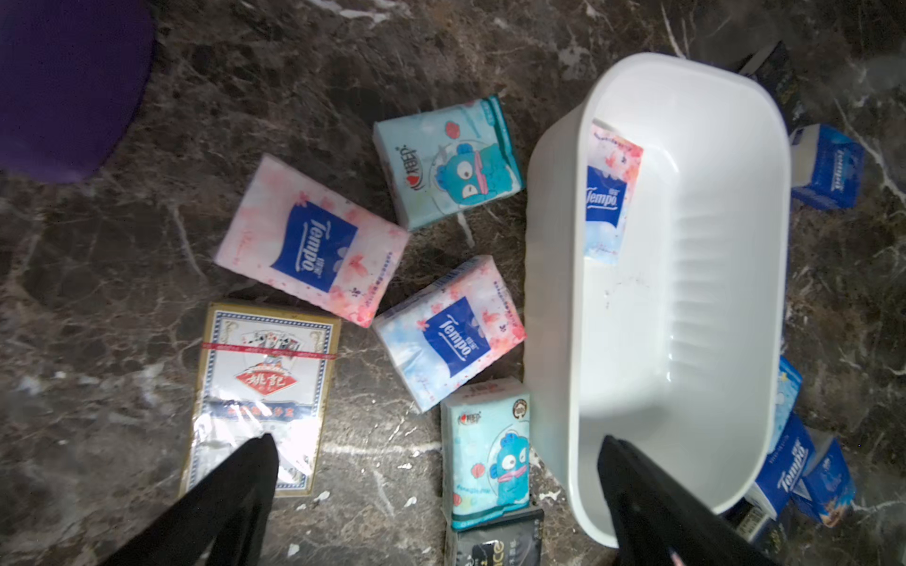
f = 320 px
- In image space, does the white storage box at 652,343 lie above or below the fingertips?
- above
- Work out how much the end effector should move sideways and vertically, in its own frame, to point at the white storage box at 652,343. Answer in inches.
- right: 6.6 inches / down: 2.8 inches
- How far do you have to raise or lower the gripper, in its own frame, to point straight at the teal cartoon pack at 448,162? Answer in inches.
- up: 2.5 inches
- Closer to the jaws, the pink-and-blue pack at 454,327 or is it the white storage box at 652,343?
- the pink-and-blue pack
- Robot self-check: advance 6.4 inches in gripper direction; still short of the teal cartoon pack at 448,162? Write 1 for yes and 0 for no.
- 0
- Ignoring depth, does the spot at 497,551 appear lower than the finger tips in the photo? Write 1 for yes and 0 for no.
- 1
